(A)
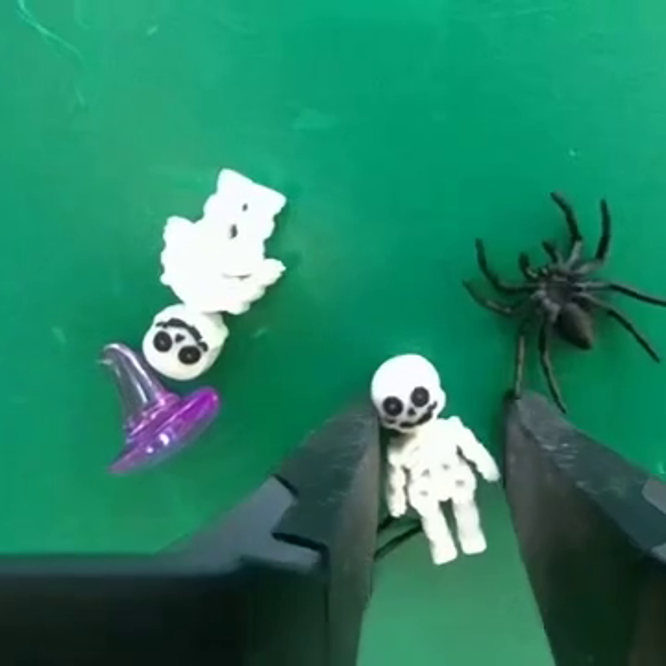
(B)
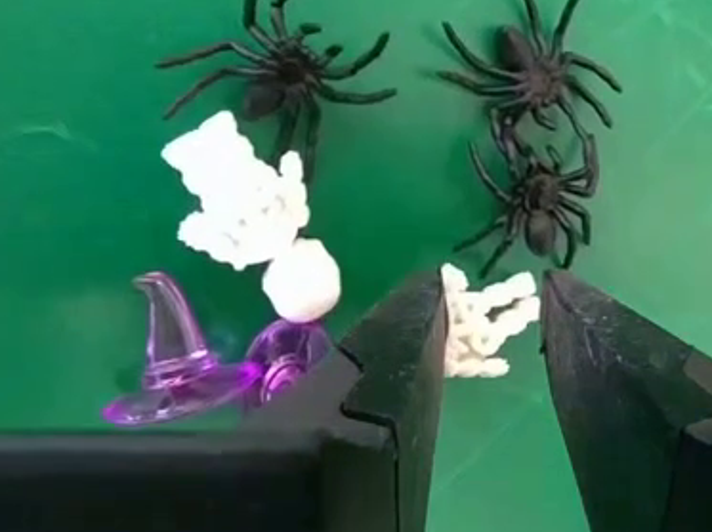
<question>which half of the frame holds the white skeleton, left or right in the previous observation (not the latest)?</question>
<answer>Right.</answer>
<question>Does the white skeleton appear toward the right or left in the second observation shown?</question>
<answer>Right.</answer>
